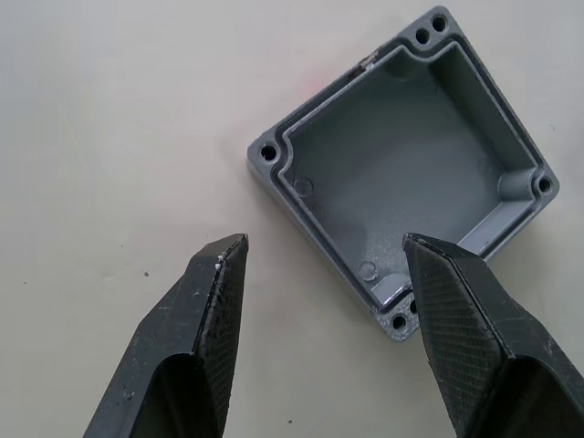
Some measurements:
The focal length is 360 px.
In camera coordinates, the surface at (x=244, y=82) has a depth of 11.5 centimeters.
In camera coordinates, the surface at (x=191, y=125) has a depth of 11.3 centimeters.
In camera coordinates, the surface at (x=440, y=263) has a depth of 7.6 centimeters.
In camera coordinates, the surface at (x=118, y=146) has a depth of 10.8 centimeters.
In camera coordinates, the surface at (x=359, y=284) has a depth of 10.7 centimeters.
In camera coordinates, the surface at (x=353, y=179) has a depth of 12.1 centimeters.
